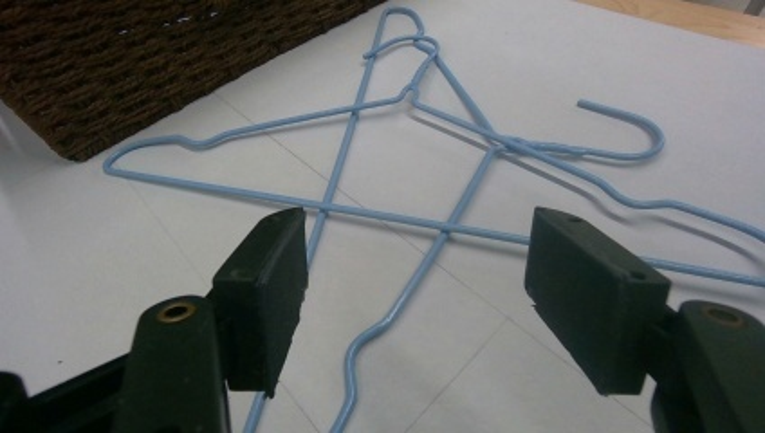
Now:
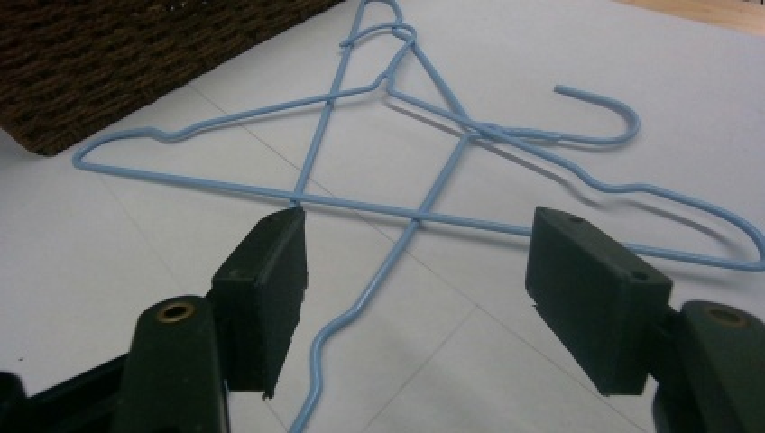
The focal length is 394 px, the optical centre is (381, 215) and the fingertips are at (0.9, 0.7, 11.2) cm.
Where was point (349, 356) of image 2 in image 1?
[383, 365]
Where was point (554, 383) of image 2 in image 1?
[586, 396]
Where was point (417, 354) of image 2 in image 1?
[449, 365]
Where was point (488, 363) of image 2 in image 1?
[519, 375]
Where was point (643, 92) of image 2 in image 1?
[667, 109]
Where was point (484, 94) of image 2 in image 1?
[508, 108]
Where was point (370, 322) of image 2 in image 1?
[403, 332]
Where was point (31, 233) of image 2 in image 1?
[65, 238]
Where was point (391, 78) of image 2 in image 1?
[416, 90]
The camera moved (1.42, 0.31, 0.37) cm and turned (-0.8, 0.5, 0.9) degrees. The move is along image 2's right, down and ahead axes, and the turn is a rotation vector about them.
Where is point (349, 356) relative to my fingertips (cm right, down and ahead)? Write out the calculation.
Same point in image 1: (383, 365)
Lens distortion: small
Corrected for the turn = (383, 365) rotated by (0.8, -0.5, -0.9) degrees = (382, 359)
Shift in x = 382 - 349 = 33 px
Pixels from centre = 382 - 381 = 1 px
Depth = (focal length * move right - pixels from centre * move ahead) / shift = (394 * 1.42 - 1 * 0.37) / 33 = (559.48 - 0.37) / 33 = 559.11 / 33 = 16.9 cm
Right of the camera = (x - centre x) * depth / focal length = (349 - 381) * 16.9 / 394 = -1.4 cm
Down from the camera = (y - centre y) * depth / focal length = (356 - 215) * 16.9 / 394 = 6.0 cm
From the fingertips = (right, down, depth) - fingertips = (-1.4, 6.0, 16.9) - (0.9, 0.7, 11.2) = (-2.3, 5.3, 5.7) cm
Between the fingers? no
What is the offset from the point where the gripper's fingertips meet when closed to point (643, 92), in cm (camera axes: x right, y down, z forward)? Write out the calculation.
Same point in image 1: (667, 109)
Lens distortion: small
Corrected for the turn = (667, 109) rotated by (0.8, -0.5, -0.9) degrees = (661, 99)
Shift in x = 661 - 643 = 18 px
Pixels from centre = 661 - 381 = 280 px
Depth = (focal length * move right - pixels from centre * move ahead) / shift = (394 * 1.42 - 280 * 0.37) / 18 = (559.48 - 103.6) / 18 = 455.88 / 18 = 25.3 cm
Right of the camera ~ 17.0 cm
Down from the camera ~ -8.0 cm
From the fingertips = (right, down, depth) - fingertips = (17.0, -8.0, 25.3) - (0.9, 0.7, 11.2) = (16.1, -8.7, 14.1) cm
Between the fingers? no
